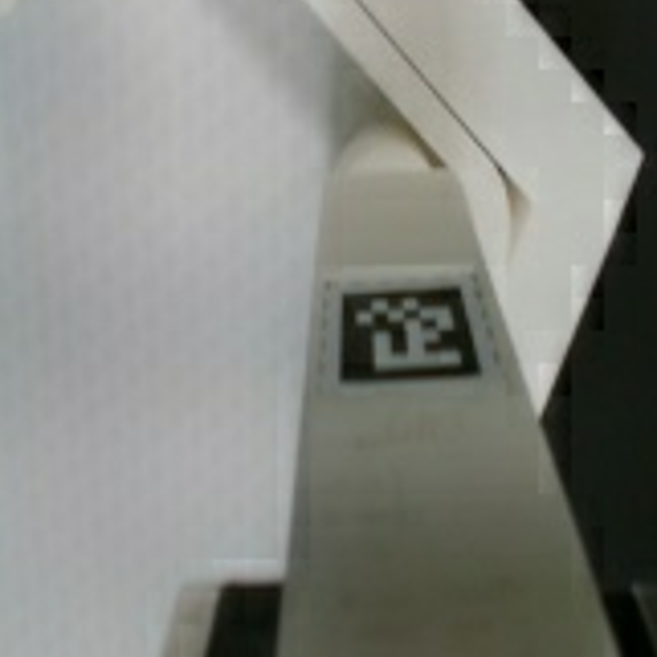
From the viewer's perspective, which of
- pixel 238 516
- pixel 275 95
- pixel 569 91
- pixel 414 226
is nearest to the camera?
pixel 414 226

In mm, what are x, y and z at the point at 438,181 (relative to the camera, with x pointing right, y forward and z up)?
(28, 161, 21)

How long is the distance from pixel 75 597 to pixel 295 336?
0.271 feet

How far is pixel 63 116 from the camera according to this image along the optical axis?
0.185 metres

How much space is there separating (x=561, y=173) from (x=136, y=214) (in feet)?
0.384

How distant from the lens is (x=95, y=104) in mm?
184

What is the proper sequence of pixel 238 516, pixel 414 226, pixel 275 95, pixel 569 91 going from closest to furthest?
pixel 414 226
pixel 569 91
pixel 275 95
pixel 238 516

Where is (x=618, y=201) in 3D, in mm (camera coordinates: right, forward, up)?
(73, 157, 18)

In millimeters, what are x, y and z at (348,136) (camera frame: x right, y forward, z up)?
(6, 183, 31)

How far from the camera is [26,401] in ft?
0.650

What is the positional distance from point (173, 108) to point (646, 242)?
140 mm

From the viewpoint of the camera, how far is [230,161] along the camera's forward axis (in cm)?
18.6

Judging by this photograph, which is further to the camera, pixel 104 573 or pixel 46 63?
pixel 104 573

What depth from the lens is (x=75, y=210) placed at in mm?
189

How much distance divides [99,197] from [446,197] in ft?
0.325

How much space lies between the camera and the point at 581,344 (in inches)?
7.56

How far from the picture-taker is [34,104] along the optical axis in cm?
18.4

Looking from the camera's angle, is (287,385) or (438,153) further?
(287,385)

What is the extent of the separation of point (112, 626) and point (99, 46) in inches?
3.91

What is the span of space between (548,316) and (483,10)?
0.154 feet

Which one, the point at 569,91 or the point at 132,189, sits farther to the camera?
the point at 132,189

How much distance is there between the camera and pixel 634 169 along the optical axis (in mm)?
156

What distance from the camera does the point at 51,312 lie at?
0.194 m
